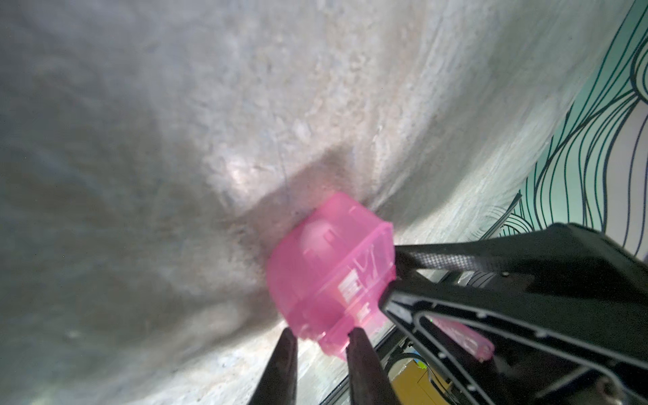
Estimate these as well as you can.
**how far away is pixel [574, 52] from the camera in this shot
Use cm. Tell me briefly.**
From where the picture was taken, pixel [574, 52] is about 16.4 centimeters away.

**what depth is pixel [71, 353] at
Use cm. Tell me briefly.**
The z-distance from the camera to pixel [71, 353] is 5.2 centimeters.

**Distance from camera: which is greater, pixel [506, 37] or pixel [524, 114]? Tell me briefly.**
Of pixel [506, 37] and pixel [524, 114], the one with the larger depth is pixel [524, 114].

